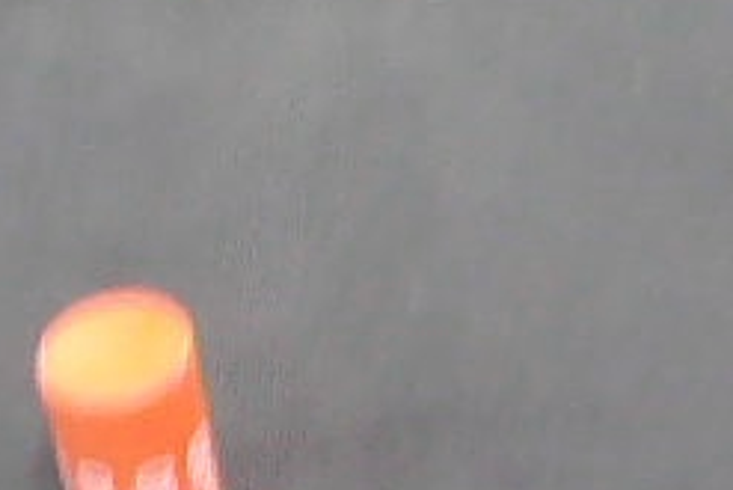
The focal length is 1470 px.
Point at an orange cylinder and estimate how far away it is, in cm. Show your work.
Pixel: (114, 369)
Edge pixels: (56, 456), (208, 427)
Size in the image = √((208 - 56)² + (456 - 427)²) = 155 px
Actual size ≈ 4.5 cm
Distance from the camera = focal length × actual size / size in the image = 1470 × 4.5 / 155 = 42.7 cm
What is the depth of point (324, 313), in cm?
55.2
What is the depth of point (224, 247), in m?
0.59
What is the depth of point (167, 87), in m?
0.69
